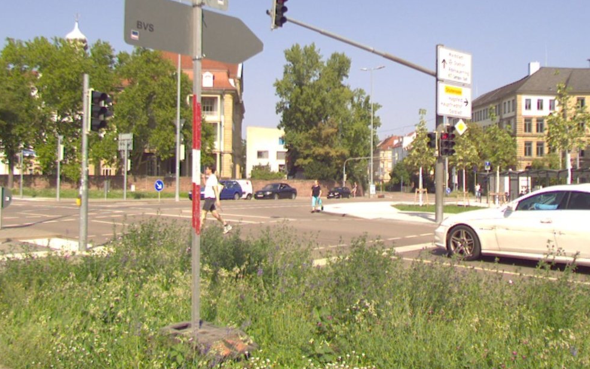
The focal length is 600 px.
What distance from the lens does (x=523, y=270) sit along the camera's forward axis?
967 centimetres

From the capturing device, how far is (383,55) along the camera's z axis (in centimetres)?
1877

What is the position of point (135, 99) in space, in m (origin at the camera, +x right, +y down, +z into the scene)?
(-18.58, -9.74, 70.21)

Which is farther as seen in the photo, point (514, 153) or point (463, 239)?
point (514, 153)

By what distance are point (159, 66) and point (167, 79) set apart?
3.71 m

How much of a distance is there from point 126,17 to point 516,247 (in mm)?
8102

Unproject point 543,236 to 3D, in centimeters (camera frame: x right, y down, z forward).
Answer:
(403, 81, 957)

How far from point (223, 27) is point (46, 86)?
2822 inches

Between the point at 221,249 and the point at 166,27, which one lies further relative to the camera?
the point at 221,249

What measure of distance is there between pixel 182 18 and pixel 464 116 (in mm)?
18721

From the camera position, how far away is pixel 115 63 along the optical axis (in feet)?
250

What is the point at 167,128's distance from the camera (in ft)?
241

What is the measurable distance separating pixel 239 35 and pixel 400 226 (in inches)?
609

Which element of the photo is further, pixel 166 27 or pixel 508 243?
pixel 508 243

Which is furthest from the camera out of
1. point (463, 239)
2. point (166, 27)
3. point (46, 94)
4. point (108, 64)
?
point (108, 64)

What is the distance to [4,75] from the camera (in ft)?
237

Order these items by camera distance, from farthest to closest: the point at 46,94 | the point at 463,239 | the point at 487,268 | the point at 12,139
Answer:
1. the point at 46,94
2. the point at 12,139
3. the point at 463,239
4. the point at 487,268

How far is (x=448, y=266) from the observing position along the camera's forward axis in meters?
10.1

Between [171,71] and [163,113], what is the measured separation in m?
5.49

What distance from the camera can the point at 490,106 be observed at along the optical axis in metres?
31.3

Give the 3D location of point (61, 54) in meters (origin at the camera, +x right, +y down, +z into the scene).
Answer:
(-27.56, -14.99, 71.13)

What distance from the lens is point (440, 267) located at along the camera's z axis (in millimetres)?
10005

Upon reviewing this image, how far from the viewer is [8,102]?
56427 mm
